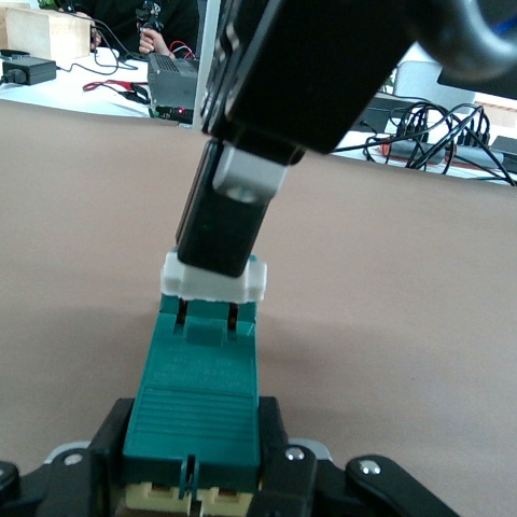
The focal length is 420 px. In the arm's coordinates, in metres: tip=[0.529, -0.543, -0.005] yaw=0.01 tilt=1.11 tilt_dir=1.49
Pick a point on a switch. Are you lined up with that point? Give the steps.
Switch: at (196, 389)
Where the gripper would land if lowered vertically: (196, 421)
Offset right in the image ~ -0.003 m
Offset up in the image ~ -0.007 m (measured in the arm's xy plane; from this camera angle, the point appears above the landing spot)
Image right, in the arm's axes = (cos(yaw), sin(yaw)) = (cos(0.01), sin(0.01)) = (1.000, 0.010)
Image up, in the arm's axes = (-sin(yaw), cos(yaw)) = (-0.010, 1.000)
Move = offset right * image right + offset up * image up = -0.003 * (1.000, 0.010) + (-0.007) * (-0.010, 1.000) = (-0.003, -0.007) m
Goal = tip + move = (0.529, -0.543) + (-0.003, -0.007) = (0.526, -0.550) m
Distance to move = sqrt((-0.003)**2 + (-0.007)**2) = 0.008 m
Lined up (within 0.02 m)? 0.008 < 0.02, so yes
